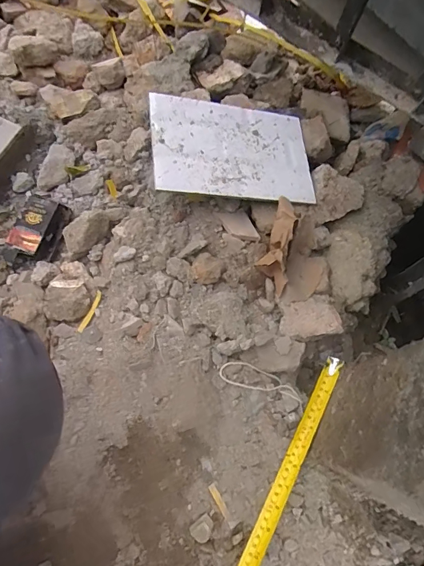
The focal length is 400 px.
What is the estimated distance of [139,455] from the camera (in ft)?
1.771

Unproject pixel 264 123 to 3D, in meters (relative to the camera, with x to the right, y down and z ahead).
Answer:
(0.087, -0.266, 0.665)

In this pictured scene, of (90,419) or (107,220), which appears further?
(107,220)

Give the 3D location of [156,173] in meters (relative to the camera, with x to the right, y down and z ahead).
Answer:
(-0.079, -0.155, 0.564)

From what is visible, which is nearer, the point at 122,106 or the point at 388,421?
the point at 388,421

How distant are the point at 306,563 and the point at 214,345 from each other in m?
0.286

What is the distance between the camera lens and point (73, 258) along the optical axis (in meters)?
0.594

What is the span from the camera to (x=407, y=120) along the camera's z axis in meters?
0.728

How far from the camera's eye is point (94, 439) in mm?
531

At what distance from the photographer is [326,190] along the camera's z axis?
0.666 m

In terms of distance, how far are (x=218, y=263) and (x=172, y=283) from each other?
75 millimetres

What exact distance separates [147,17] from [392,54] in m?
0.441

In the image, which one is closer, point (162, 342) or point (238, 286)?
point (162, 342)

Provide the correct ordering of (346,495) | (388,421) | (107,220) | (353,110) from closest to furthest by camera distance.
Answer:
1. (388,421)
2. (346,495)
3. (107,220)
4. (353,110)

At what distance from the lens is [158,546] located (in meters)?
0.497

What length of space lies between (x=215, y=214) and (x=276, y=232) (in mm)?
109

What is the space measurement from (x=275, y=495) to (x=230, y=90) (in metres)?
0.644

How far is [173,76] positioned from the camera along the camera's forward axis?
69.8cm

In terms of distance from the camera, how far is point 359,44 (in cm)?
62.4

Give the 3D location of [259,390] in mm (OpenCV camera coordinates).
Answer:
(65, 147, 542)

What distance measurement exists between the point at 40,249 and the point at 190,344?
10.70 inches

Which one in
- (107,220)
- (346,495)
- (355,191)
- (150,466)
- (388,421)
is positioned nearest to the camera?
(388,421)

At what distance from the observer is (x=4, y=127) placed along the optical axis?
23.79 inches
